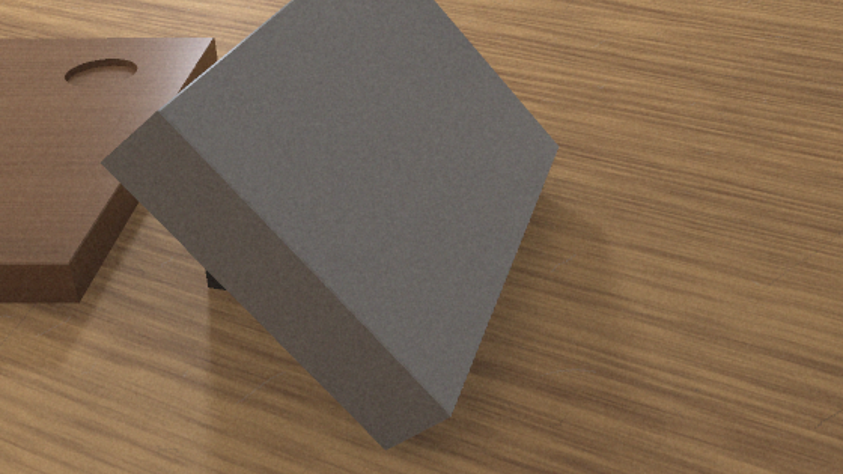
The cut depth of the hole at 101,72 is 4 mm.
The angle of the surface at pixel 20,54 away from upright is 90°.
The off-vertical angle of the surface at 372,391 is 0°.
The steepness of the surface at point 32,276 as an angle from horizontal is 90°.
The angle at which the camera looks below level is 33°.
